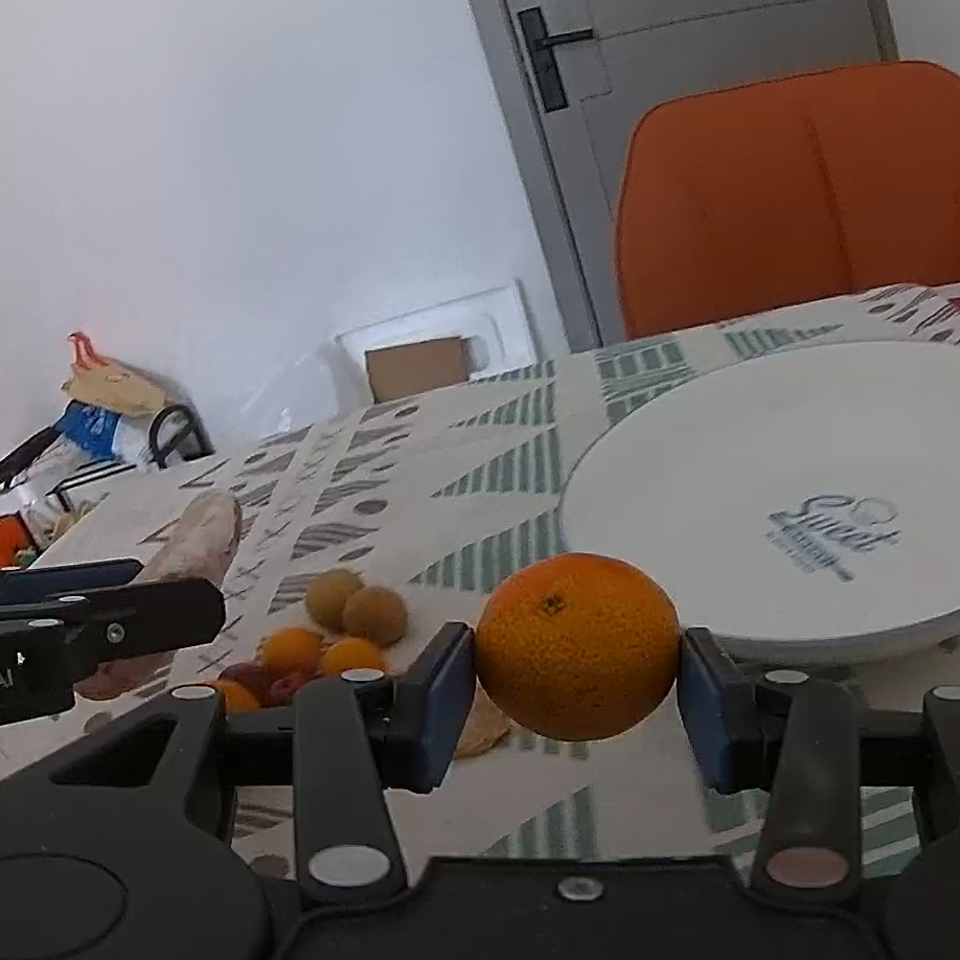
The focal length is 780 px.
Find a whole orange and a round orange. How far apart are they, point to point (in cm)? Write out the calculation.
Whole orange: at (578, 635), depth ~ 13.0 cm
Round orange: at (288, 649), depth ~ 29.1 cm
Difference in the image plane ~ 12.6 cm
Depth difference = 29.1 - 13.0 = 16.1 cm
Distance = sqrt(difference in the image plane**2 + depth difference**2) = sqrt(12.6**2 + 16.1**2) = 20.4 cm
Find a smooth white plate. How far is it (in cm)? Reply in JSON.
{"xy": [822, 503], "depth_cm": 30.3}
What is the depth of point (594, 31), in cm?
148.3
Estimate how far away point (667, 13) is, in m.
1.460
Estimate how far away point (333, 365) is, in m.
1.686
